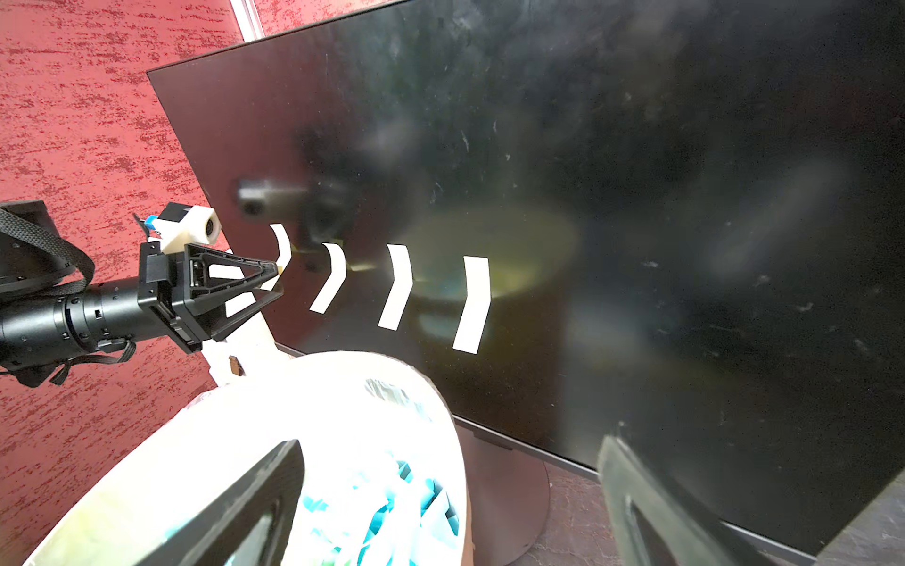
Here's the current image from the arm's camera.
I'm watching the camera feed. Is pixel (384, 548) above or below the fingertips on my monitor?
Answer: Pixel (384, 548) appears below the fingertips in the picture.
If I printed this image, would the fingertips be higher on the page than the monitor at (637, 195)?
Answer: No.
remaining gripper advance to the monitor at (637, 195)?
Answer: Estimated 0.111 metres.
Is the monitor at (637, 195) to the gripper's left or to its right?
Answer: Confirmed: right.
